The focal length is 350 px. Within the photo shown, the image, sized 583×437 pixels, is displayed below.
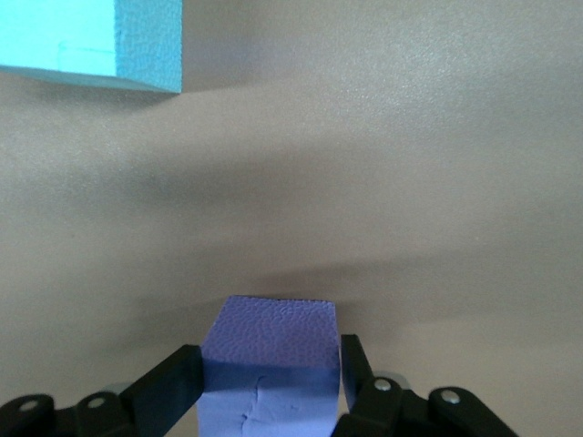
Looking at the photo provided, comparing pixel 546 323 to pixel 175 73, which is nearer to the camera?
pixel 175 73

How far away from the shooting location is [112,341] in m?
0.21

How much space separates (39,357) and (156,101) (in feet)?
0.56

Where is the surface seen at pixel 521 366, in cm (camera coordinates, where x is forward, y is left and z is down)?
(19.8, -12.9, 8.3)

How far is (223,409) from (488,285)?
0.15 meters

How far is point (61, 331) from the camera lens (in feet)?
0.68

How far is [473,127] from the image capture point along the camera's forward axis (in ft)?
0.55

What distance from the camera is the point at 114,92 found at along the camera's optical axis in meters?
0.17

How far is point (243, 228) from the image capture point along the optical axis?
186mm

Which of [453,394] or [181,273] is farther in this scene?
[181,273]

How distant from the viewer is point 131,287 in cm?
19.8

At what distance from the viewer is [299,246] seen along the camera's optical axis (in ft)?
0.61

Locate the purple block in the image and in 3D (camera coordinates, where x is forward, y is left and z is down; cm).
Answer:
(269, 350), at (14.1, 1.0, 5.3)

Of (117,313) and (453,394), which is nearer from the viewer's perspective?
(453,394)

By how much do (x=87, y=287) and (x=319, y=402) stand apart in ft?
0.48

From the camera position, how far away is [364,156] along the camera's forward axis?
17.4cm

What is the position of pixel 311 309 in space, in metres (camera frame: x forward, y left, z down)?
(0.178, -0.009, 0.045)

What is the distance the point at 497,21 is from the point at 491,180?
0.236ft
